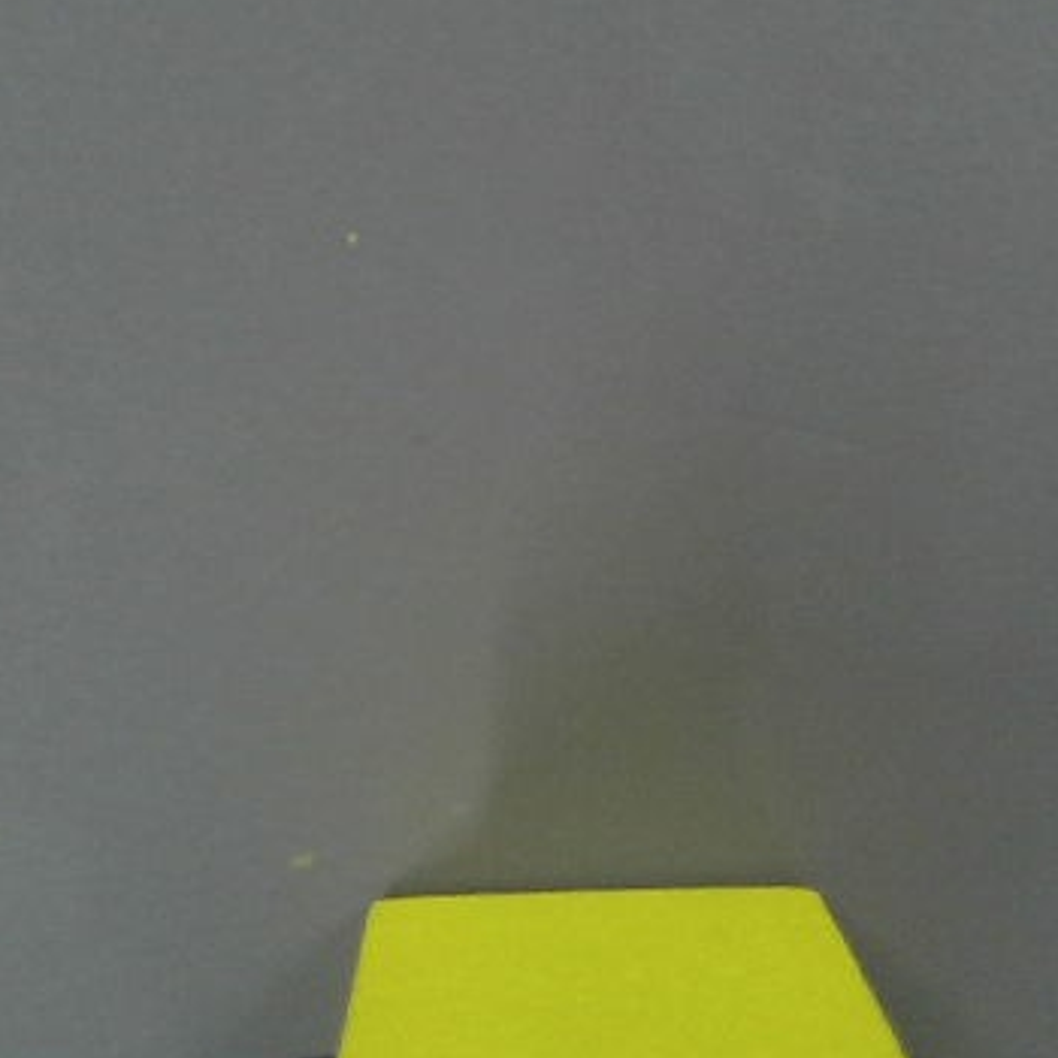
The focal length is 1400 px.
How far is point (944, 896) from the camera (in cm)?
16.2
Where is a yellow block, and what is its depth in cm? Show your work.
Pixel: (708, 983)
Edge pixels: (355, 988), (866, 988)
Apparent size = 866 − 355 = 511 px
Real size ≈ 5.1 cm
Distance = focal length × real size ÷ apparent size = 1400 × 5.1 ÷ 511 = 14.0 cm
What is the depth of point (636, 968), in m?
0.144
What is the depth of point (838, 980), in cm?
14.1
